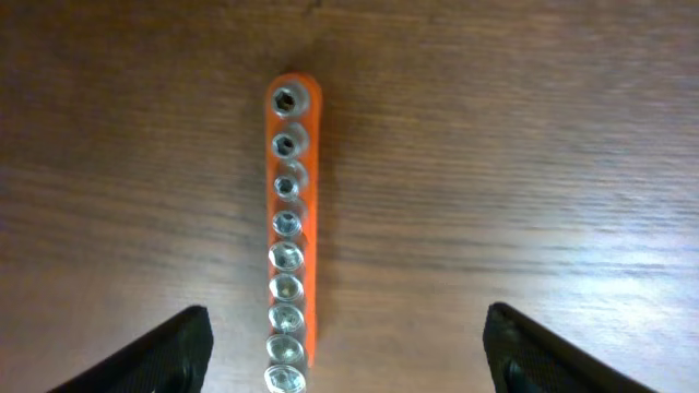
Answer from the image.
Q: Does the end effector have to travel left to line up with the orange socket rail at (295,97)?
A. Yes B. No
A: A
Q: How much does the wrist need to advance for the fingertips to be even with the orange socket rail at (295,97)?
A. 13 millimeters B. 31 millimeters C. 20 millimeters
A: B
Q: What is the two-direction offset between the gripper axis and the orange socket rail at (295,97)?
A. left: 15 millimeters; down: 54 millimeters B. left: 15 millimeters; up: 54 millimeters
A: B
